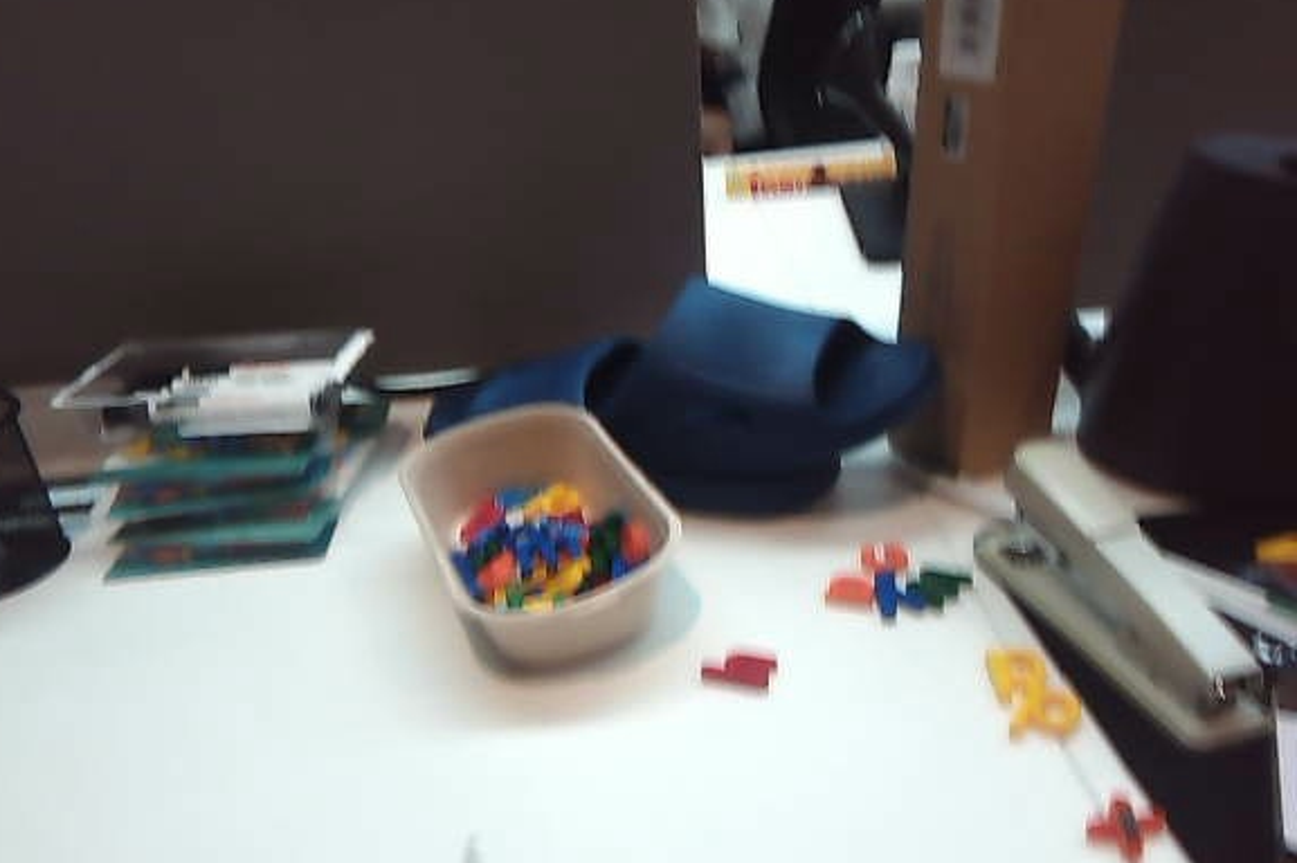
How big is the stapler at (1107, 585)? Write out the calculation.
Actual size ≈ 15.0 cm
Edges: (1007, 485), (1257, 734)
Apparent size = √((1257 - 1007)² + (734 - 485)²) = 353 px
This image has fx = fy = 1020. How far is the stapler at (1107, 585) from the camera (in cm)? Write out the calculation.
Depth = focal length · actual size / apparent size = 1020 · 15.0 / 353 = 43.3 cm
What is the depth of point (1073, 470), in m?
0.468
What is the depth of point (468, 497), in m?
0.596
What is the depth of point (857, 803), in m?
0.394
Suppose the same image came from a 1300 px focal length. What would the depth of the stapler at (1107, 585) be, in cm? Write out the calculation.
Depth = focal length · actual size / apparent size = 1300 · 15.0 / 353 = 55.2 cm
